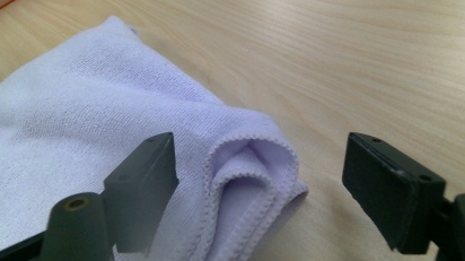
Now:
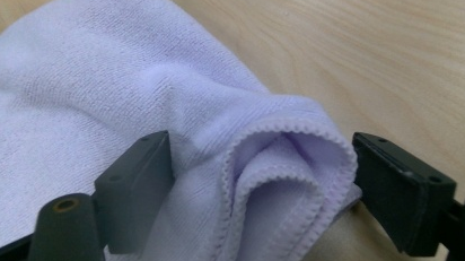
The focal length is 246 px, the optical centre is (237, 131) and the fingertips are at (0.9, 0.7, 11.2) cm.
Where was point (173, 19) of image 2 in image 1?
[150, 62]
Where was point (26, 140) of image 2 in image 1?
[28, 166]
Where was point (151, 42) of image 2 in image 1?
[133, 80]
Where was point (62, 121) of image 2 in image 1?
[59, 147]
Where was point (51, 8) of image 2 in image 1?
[48, 57]
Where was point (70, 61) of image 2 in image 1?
[63, 94]
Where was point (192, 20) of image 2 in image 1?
[166, 62]
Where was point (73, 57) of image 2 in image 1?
[66, 91]
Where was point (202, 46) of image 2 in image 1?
[175, 81]
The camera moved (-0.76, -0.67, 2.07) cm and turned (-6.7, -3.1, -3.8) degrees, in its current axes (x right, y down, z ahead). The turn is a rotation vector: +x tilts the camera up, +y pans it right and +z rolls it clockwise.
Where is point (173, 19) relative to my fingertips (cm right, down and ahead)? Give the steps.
Same point in image 1: (150, 62)
Lens distortion: small
With the camera's turn undone = (150, 62) rotated by (6.7, 3.1, 3.8) degrees = (167, 26)
Parallax in y = 26 − 19 = 7 px, too small to triangulate
Depth by eye ≈ 12.3 cm
Right of the camera = (x − centre x) × depth ÷ focal length = (173 − 237) × 12.3 ÷ 246 = -3.2 cm
Down from the camera = (y − centre y) × depth ÷ focal length = (19 − 131) × 12.3 ÷ 246 = -5.6 cm
Offset = (right, down, depth) − fingertips = (-3.2, -5.6, 12.3) − (0.9, 0.7, 11.2) = (-4.1, -6.3, 1.1) cm
Between the fingers? no
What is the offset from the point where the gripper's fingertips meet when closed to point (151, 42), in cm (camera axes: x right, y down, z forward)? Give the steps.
Same point in image 1: (133, 80)
Lens distortion: small
With the camera's turn undone = (133, 80) rotated by (6.7, 3.1, 3.8) degrees = (150, 44)
Parallax in y = 44 − 42 = 2 px, too small to triangulate
Depth by eye ≈ 11.7 cm
Right of the camera = (x − centre x) × depth ÷ focal length = (151 − 237) × 11.7 ÷ 246 = -4.1 cm
Down from the camera = (y − centre y) × depth ÷ focal length = (42 − 131) × 11.7 ÷ 246 = -4.2 cm
Offset = (right, down, depth) − fingertips = (-4.1, -4.2, 11.7) − (0.9, 0.7, 11.2) = (-5.0, -4.9, 0.5) cm
Between the fingers? no
